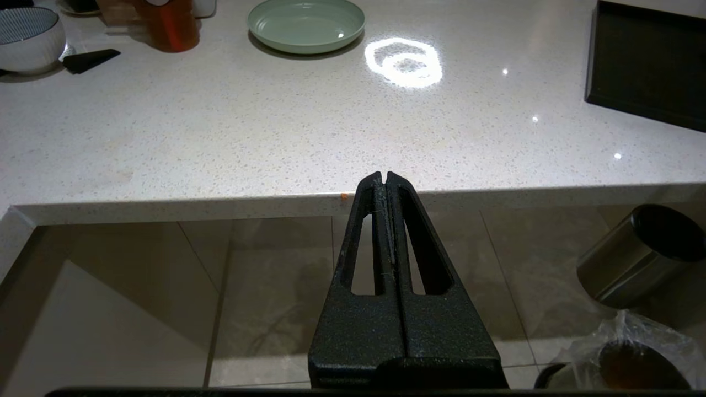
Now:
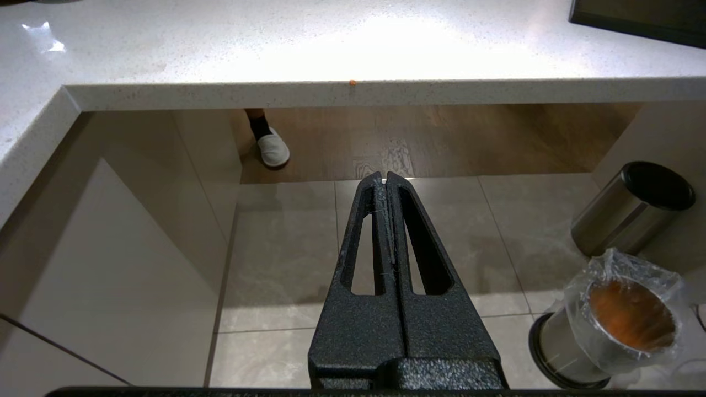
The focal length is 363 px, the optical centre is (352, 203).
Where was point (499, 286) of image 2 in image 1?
[503, 333]
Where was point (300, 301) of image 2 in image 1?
[294, 351]
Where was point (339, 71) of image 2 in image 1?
[329, 181]
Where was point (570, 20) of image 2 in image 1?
[586, 99]
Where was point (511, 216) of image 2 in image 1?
[515, 254]
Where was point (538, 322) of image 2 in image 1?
[544, 374]
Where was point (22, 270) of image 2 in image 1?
out of view
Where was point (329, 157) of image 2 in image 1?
hidden
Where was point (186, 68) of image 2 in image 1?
[155, 177]
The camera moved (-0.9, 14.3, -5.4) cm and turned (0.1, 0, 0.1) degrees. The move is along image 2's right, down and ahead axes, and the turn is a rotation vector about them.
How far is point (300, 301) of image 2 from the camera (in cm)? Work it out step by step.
Same point in image 1: (294, 351)
Lens distortion: small
Without the rotation = (294, 351) rotated by (-0.1, 0, -0.1) degrees = (294, 352)
Disparity in y = 352 - 301 = 51 px
Pixels from centre = 352 - 203 = 149 px
Depth = (focal length * move down - pixels from centre * move ahead) / disparity = (363 * 14.3 - 149 * (-5.4)) / 51 = (5190.9 - (-804.6)) / 51 = 5995.5 / 51 = 117.6 cm
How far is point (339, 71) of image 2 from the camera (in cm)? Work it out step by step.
Same point in image 1: (329, 181)
Lens distortion: small
Without the rotation = (329, 181) rotated by (-0.1, 0, -0.1) degrees = (329, 182)
Disparity in y = 182 - 71 = 111 px
Pixels from centre = 182 - 203 = -21 px
Depth = (focal length * move down - pixels from centre * move ahead) / disparity = (363 * 14.3 - (-21) * (-5.4)) / 111 = (5190.9 - 113.4) / 111 = 5077.5 / 111 = 45.7 cm
